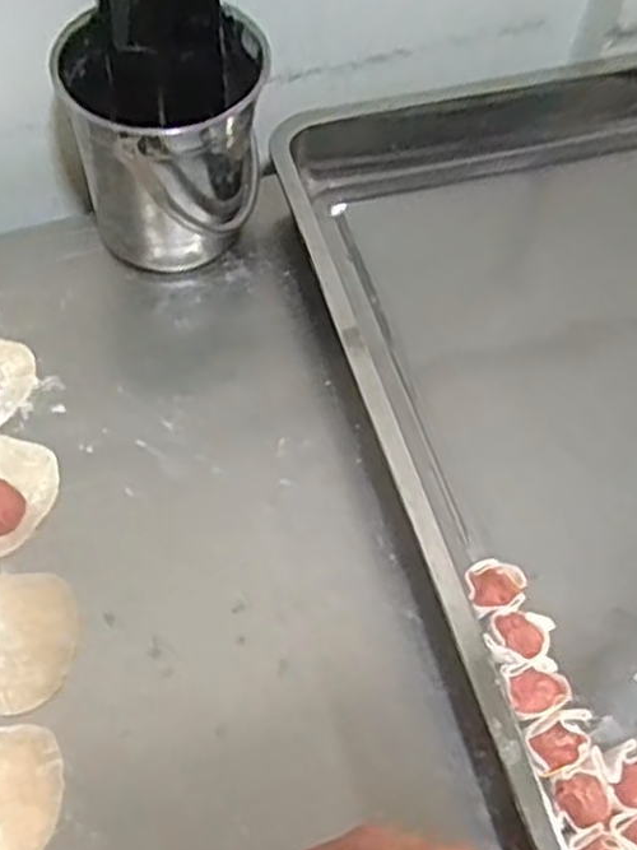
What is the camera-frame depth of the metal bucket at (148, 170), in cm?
60.9
